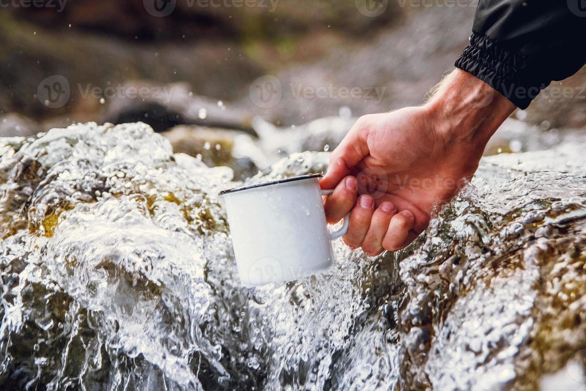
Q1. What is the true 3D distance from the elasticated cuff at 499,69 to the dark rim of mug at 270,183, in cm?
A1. 23.0 centimetres

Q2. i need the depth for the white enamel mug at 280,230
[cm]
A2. 47.3 centimetres

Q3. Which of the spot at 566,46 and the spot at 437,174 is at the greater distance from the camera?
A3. the spot at 437,174

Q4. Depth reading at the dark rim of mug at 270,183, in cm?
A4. 46.1 centimetres

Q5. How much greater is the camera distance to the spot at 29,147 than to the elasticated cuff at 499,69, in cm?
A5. 13.8 centimetres

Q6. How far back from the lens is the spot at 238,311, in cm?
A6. 60.4 centimetres

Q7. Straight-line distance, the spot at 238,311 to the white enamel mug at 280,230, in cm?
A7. 16.4 centimetres

